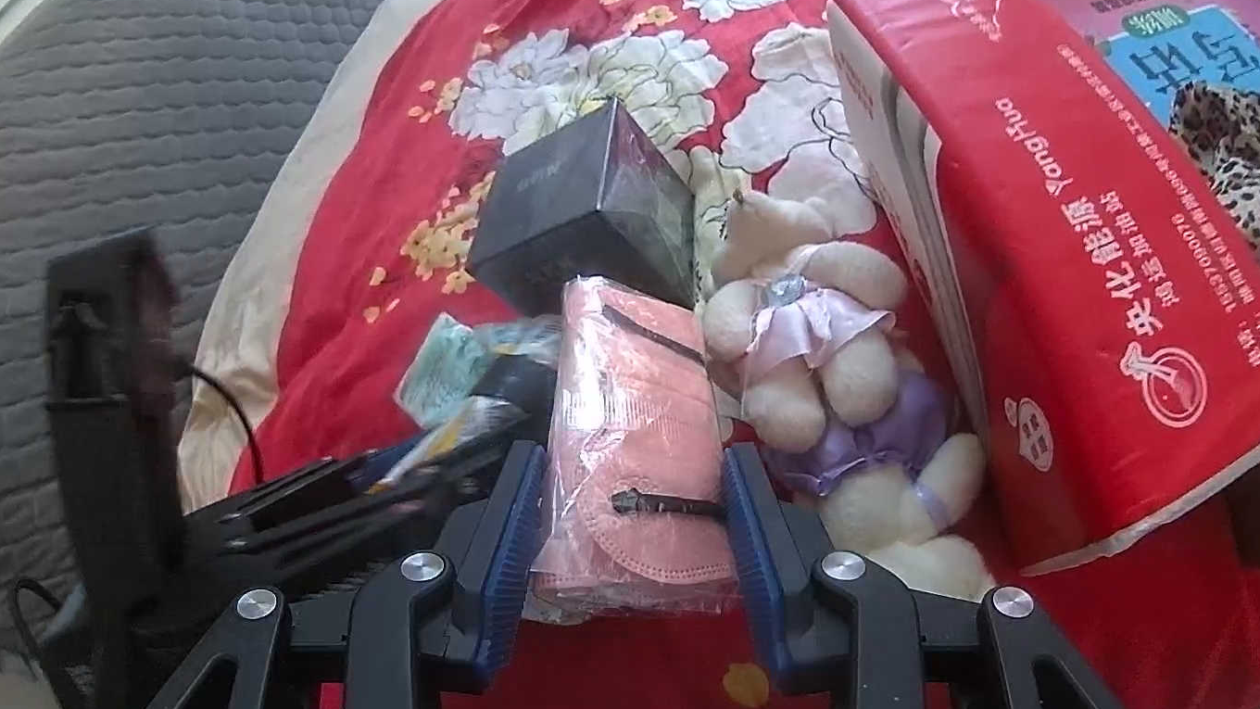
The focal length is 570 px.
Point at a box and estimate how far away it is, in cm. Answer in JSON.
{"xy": [591, 199], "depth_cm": 20.9}
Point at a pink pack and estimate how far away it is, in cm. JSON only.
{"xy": [637, 538], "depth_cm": 10.4}
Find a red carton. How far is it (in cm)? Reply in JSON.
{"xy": [1115, 333], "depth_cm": 8.2}
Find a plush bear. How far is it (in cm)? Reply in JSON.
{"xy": [776, 258], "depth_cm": 19.6}
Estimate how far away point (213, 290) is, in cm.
58.5
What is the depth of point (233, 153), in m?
0.662
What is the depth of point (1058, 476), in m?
0.087
